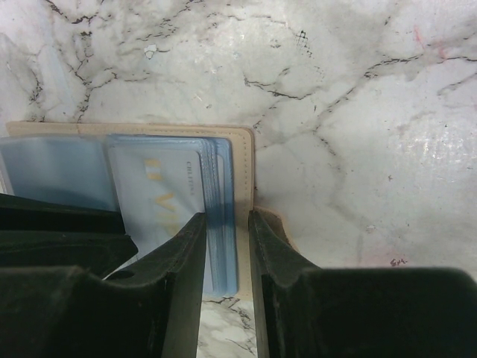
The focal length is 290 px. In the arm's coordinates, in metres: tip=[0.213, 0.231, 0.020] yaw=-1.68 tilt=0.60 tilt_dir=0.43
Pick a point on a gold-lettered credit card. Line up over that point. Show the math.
Gold-lettered credit card: at (168, 195)
Where the gripper would land: (230, 216)
Gap right in the picture ≈ -0.033 m
Gap up in the picture ≈ 0.009 m
Picture right, in the arm's axes = (cos(yaw), sin(yaw)) = (cos(-1.68), sin(-1.68)) = (-0.109, -0.994)
Picture up, in the arm's axes = (-sin(yaw), cos(yaw)) = (0.994, -0.109)
Move = gap right × picture right + gap up × picture up = -0.033 × (-0.109, -0.994) + 0.009 × (0.994, -0.109) = (0.013, 0.032) m
Target = tip + move = (0.213, 0.231) + (0.013, 0.032) = (0.226, 0.263) m
Length of the move = √(0.013² + 0.032²) = 0.035 m
Lined up to begin with (within 0.02 m)? 0.035 ≥ 0.02, so no
